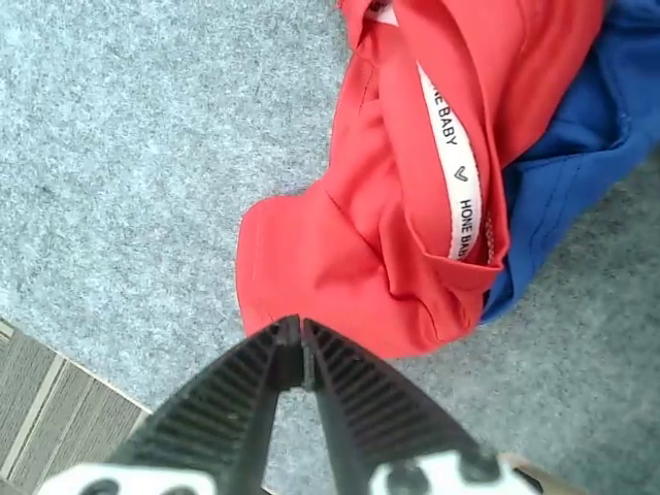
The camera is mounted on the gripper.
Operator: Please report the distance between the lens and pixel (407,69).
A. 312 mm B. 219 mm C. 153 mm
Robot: C.
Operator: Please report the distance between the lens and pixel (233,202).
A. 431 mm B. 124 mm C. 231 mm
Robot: C.
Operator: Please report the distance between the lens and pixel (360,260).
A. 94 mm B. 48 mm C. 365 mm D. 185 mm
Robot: D.
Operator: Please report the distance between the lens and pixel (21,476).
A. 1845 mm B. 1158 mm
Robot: B.
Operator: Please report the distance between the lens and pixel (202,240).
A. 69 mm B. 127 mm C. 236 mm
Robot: C.
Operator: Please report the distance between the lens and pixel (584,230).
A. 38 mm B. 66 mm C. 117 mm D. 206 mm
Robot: D.
